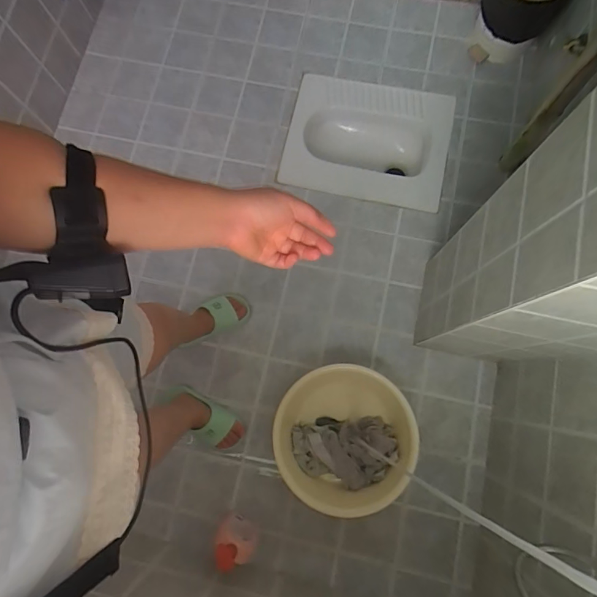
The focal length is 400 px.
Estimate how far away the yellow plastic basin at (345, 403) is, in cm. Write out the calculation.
Edge pixels: (346, 363), (346, 518)
True size ≈ 40.4 cm
Size in the image = 518 − 363 = 155 px
Distance = focal length × true size / size in the image = 400 × 40.4 / 155 = 104.3 cm
